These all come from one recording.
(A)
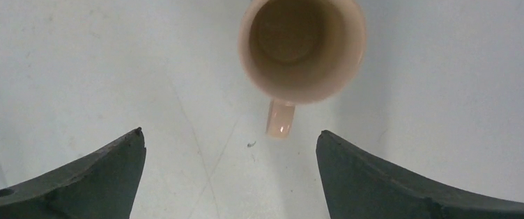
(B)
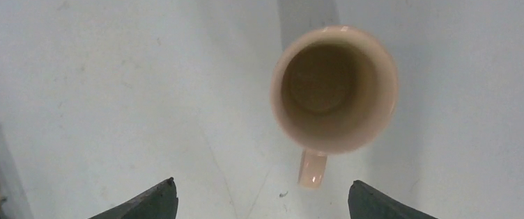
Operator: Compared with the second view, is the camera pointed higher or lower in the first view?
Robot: lower
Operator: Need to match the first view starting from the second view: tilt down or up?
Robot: down
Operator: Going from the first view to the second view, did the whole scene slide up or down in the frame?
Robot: down
